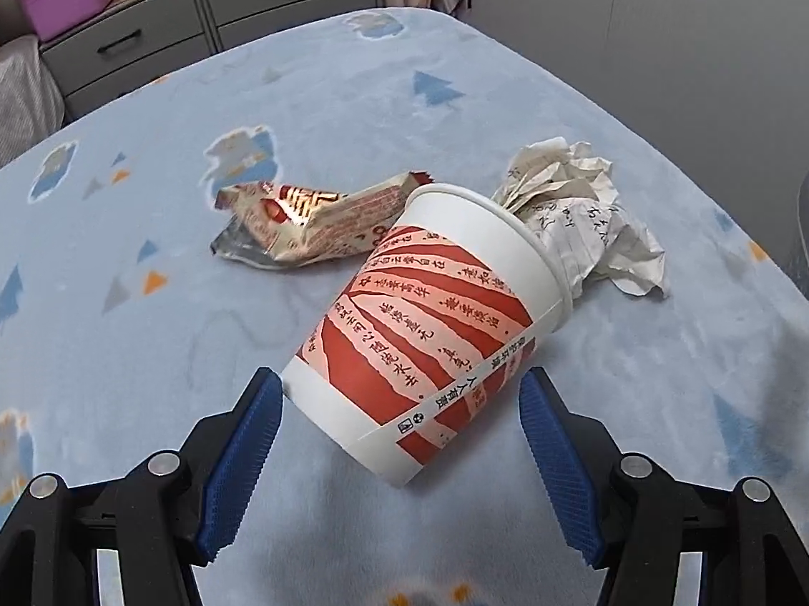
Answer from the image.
Operator: Which side of the red-and-white paper cup is the snack wrapper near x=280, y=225 on, right or left?
Robot: Left
Operator: Swinging the camera to the right, is the snack wrapper lost from view later or earlier than the middle of the current shot?
Robot: Earlier
Operator: If a sonar at the camera pinged, whose echo would come back first, the snack wrapper or the red-and-white paper cup?
Robot: The red-and-white paper cup
Operator: Which of the red-and-white paper cup or the snack wrapper could the wrist camera touch with a shorter straight move?
Robot: The red-and-white paper cup
